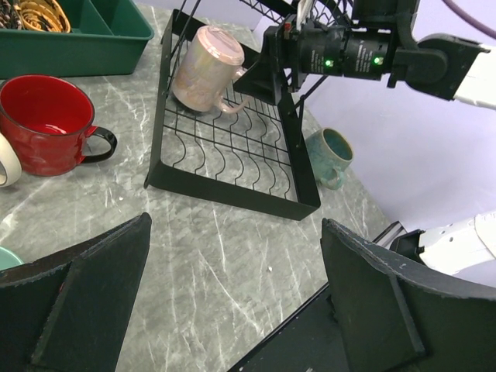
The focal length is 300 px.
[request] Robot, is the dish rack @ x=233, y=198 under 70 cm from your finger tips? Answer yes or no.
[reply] yes
